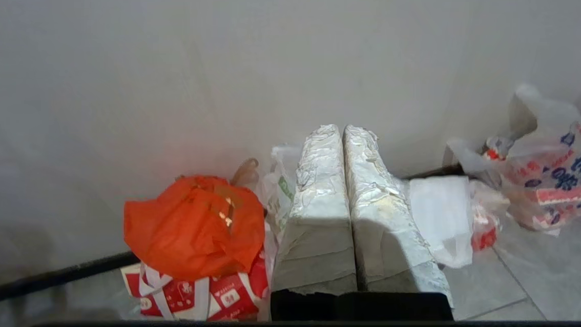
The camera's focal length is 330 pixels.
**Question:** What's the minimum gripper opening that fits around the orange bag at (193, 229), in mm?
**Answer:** It measures about 239 millimeters.

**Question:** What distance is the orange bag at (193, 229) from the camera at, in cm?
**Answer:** The camera is 55.9 centimeters from the orange bag at (193, 229).

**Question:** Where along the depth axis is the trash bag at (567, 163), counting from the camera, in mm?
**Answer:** The trash bag at (567, 163) sits about 742 millimeters away.

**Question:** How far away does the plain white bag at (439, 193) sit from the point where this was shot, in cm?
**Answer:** The depth is 76.3 centimeters.

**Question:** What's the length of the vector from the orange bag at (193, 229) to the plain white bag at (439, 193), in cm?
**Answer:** I get 53.6 centimeters.

